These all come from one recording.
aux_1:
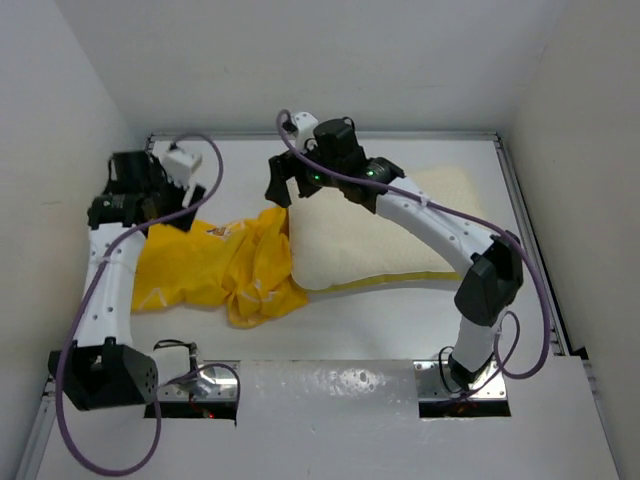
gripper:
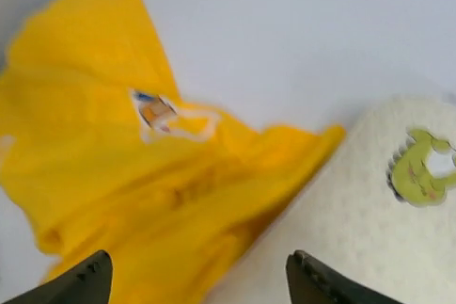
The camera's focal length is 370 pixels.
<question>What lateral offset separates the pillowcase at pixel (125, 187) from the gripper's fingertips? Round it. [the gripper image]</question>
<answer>8 centimetres left</answer>
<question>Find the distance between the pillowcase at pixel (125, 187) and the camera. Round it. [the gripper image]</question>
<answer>About 39 centimetres</answer>
